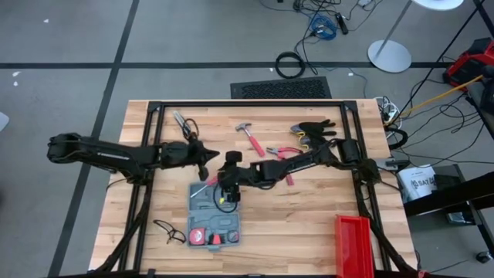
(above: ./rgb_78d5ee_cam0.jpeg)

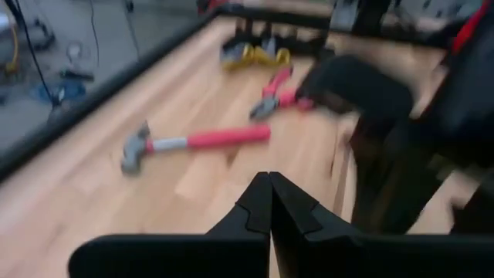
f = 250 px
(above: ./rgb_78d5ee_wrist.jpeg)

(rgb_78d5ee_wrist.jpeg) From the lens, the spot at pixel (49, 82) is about 1.88 metres away.
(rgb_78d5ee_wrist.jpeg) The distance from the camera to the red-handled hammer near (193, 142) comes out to 0.31 metres.
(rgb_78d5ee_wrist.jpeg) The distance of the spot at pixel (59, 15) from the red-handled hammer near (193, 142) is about 3.65 metres.
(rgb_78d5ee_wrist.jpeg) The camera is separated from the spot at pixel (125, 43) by 2.37 metres.
